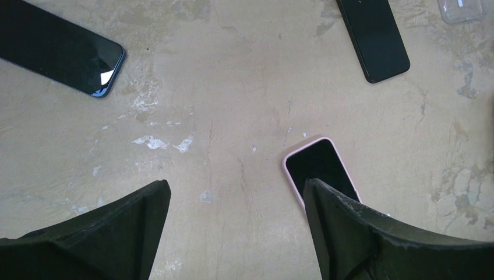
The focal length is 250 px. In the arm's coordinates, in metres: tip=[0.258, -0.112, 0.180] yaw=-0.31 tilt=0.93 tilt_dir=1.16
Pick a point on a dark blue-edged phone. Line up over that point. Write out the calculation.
Dark blue-edged phone: pixel (58, 49)
Going straight down, the gripper lands at: (226, 174)
Offset right in the image ≈ -0.198 m
Offset up in the image ≈ 0.145 m
Image right, in the arm's axes = (cos(yaw), sin(yaw)) = (cos(-0.31), sin(-0.31)) = (0.952, -0.305)
Image up, in the arm's axes = (-sin(yaw), cos(yaw)) = (0.305, 0.952)
Move = offset right × image right + offset up × image up = -0.198 × (0.952, -0.305) + 0.145 × (0.305, 0.952) = (-0.144, 0.198) m
Goal = tip + move = (0.258, -0.112) + (-0.144, 0.198) = (0.114, 0.086) m
Length of the move = √((-0.144)² + 0.198²) = 0.245 m
Lined up before the move (within 0.02 m)? 0.245 ≥ 0.02, so no
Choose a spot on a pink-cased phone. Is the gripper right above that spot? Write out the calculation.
Pink-cased phone: pixel (317, 166)
Going straight down, the gripper lands at: (226, 174)
Offset right in the image ≈ 0.117 m
Offset up in the image ≈ 0.010 m
Image right, in the arm's axes = (cos(yaw), sin(yaw)) = (cos(-0.31), sin(-0.31)) = (0.952, -0.305)
Image up, in the arm's axes = (-sin(yaw), cos(yaw)) = (0.305, 0.952)
Move = offset right × image right + offset up × image up = 0.117 × (0.952, -0.305) + 0.010 × (0.305, 0.952) = (0.114, -0.026) m
Goal = tip + move = (0.258, -0.112) + (0.114, -0.026) = (0.372, -0.138) m
Length of the move = √(0.114² + (-0.026)²) = 0.117 m
Lined up (within 0.02 m)? 0.117 ≥ 0.02, so no
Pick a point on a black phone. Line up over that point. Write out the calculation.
Black phone: pixel (373, 37)
Going straight down, the gripper lands at: (226, 174)
Offset right in the image ≈ 0.205 m
Offset up in the image ≈ 0.192 m
Image right, in the arm's axes = (cos(yaw), sin(yaw)) = (cos(-0.31), sin(-0.31)) = (0.952, -0.305)
Image up, in the arm's axes = (-sin(yaw), cos(yaw)) = (0.305, 0.952)
Move = offset right × image right + offset up × image up = 0.205 × (0.952, -0.305) + 0.192 × (0.305, 0.952) = (0.254, 0.120) m
Goal = tip + move = (0.258, -0.112) + (0.254, 0.120) = (0.512, 0.008) m
Length of the move = √(0.254² + 0.120²) = 0.281 m
Lined up before the move (within 0.02 m)? 0.281 ≥ 0.02, so no
